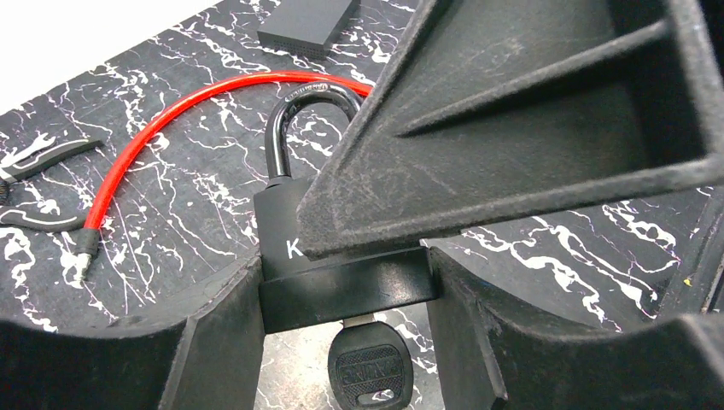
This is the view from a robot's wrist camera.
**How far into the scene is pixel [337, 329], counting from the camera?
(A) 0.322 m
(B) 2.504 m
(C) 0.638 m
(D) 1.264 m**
A

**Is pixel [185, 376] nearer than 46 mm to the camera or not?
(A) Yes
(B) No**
B

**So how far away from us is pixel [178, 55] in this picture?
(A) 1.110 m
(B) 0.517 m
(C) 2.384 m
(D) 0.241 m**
B

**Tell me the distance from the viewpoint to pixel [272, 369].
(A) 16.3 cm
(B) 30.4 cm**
B

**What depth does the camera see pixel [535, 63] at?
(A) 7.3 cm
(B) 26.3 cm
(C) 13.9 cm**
A

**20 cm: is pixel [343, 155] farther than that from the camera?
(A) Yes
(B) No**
B

